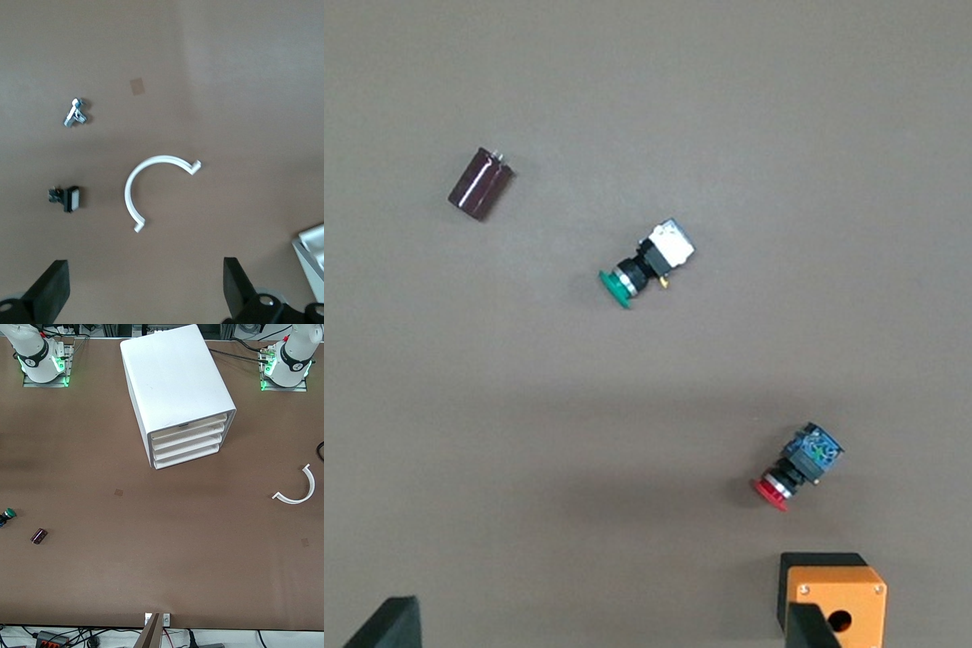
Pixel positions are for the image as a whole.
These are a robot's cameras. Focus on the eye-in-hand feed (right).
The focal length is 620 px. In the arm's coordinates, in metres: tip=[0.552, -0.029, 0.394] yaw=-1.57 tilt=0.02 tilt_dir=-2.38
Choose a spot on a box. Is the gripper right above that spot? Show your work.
Box: at (839, 608)
Spot straight below the gripper: (626, 396)
Error right in the picture ~ 0.181 m
Error up in the picture ~ -0.178 m
Picture right, in the arm's axes = (cos(yaw), sin(yaw)) = (cos(-1.57), sin(-1.57)) = (0.001, -1.000)
Picture up, in the arm's axes = (-sin(yaw), cos(yaw)) = (1.000, 0.001)
Move = error right * picture right + error up * picture up = 0.181 * (0.001, -1.000) + (-0.178) * (1.000, 0.001) = (-0.178, -0.181) m
New position = tip + move = (0.552, -0.029) + (-0.178, -0.181) = (0.374, -0.210) m
Distance to move = sqrt((-0.178)**2 + (-0.181)**2) = 0.254 m
Lined up (within 0.02 m)? 0.254 >= 0.02, so no
